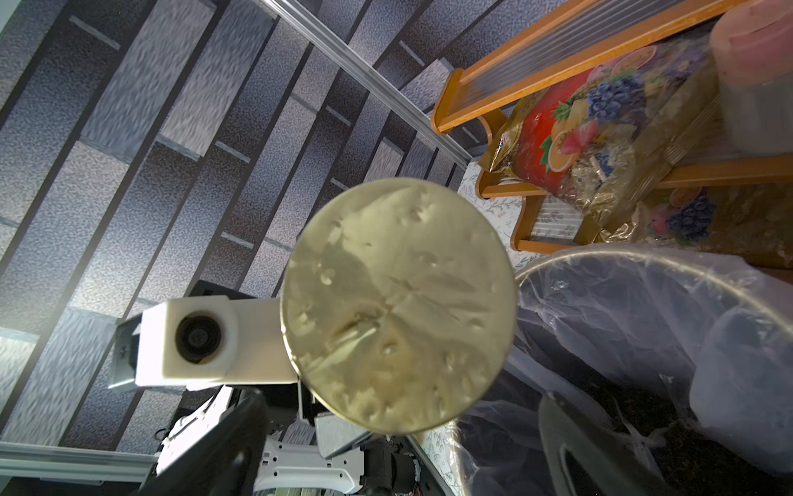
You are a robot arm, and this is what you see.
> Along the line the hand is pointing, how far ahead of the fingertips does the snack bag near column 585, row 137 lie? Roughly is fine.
287 mm
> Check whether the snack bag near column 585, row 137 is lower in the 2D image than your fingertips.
No
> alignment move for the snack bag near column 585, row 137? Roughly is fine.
Right by 215 mm, up by 53 mm
